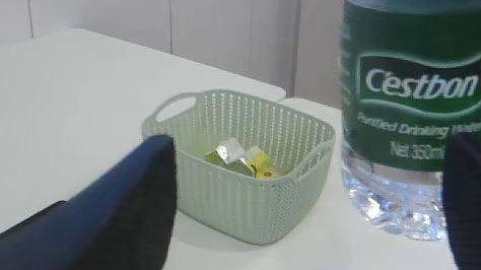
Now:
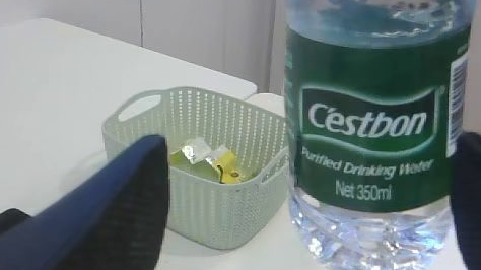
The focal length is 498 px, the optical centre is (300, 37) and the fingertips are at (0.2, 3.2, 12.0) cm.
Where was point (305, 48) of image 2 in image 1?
[364, 19]
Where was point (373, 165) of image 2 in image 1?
[428, 126]
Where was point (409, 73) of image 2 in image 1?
[462, 38]
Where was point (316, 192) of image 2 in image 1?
[371, 154]
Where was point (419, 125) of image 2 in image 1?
[471, 87]
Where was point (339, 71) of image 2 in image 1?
[396, 37]
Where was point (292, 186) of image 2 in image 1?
[347, 151]
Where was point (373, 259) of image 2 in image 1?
[424, 217]
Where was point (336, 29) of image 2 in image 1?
out of view
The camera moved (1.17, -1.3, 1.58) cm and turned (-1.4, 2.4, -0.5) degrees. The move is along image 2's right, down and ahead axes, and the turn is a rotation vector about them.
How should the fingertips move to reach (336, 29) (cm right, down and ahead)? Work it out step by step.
Match in image 1: out of view, so can't triangulate
Depth by eye ≈ 15.4 cm
Right of the camera = (x - centre x) × depth / focal length = (336 - 300) × 15.4 / 498 = 1.1 cm
Down from the camera = (y - centre y) × depth / focal length = (29 - 37) × 15.4 / 498 = -0.2 cm
Offset = (right, down, depth) - fingertips = (1.1, -0.2, 15.4) - (0.2, 3.2, 12.0) = (0.9, -3.4, 3.4) cm
Between the fingers? no
